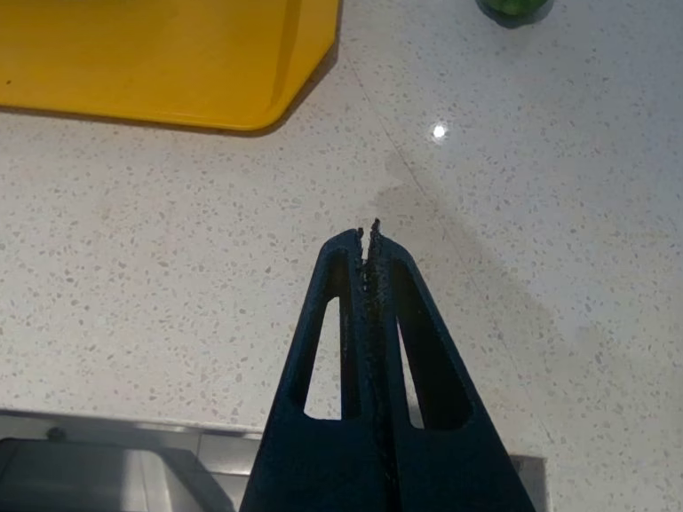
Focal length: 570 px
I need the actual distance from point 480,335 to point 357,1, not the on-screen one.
About 10 inches apart.
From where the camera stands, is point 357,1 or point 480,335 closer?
I'd say point 480,335.
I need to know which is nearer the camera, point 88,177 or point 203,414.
Point 203,414 is nearer.
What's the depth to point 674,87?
I'd say 17 inches.
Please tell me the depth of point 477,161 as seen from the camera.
Maybe 15 inches.
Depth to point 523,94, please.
It's roughly 16 inches from the lens.
